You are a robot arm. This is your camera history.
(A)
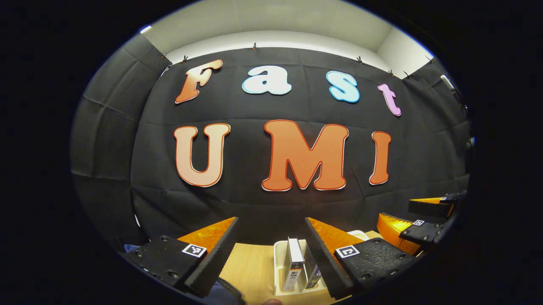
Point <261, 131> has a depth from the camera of 56 centimetres.
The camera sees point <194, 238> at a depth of 8 centimetres.
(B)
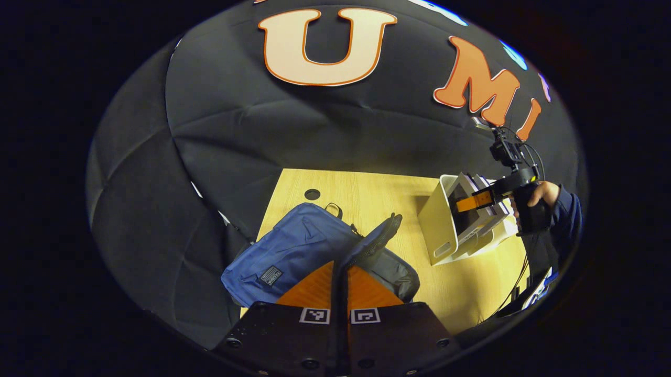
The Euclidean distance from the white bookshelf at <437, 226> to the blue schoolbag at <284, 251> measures 42 centimetres.
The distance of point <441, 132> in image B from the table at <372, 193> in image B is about 36 centimetres.
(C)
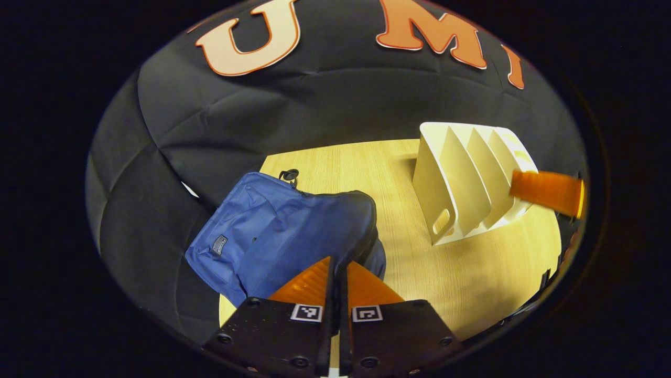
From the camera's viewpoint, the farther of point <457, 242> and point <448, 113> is point <448, 113>.
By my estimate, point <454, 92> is 34 centimetres from the camera.
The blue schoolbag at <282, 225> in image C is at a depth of 29 centimetres.
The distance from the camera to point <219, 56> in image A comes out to 59 centimetres.
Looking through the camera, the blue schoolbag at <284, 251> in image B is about 32 centimetres away.
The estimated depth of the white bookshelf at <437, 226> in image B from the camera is 41 centimetres.
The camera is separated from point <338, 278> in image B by 11 centimetres.
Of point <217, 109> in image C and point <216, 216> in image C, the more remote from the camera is point <217, 109> in image C.
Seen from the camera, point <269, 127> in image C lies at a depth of 50 centimetres.
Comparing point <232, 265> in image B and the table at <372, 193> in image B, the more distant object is the table at <372, 193> in image B.
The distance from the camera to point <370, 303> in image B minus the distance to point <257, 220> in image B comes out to -71 centimetres.
